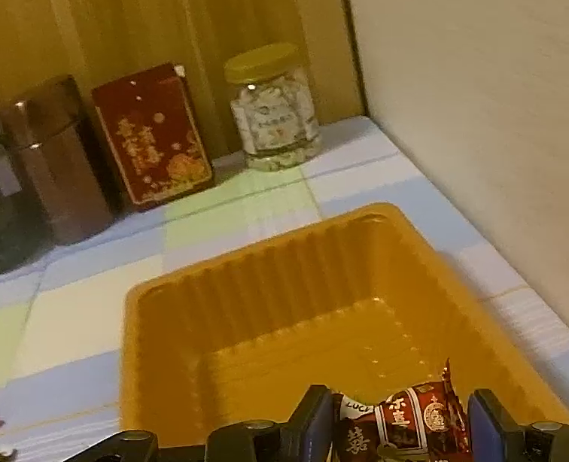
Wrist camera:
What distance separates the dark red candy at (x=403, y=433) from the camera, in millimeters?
129 millimeters
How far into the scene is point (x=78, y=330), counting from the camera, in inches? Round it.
21 inches
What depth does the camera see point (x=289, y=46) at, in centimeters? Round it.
68 centimeters
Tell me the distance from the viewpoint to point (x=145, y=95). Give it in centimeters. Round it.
64 centimeters
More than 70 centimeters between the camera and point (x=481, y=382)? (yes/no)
No
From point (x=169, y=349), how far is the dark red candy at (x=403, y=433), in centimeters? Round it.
30 centimeters
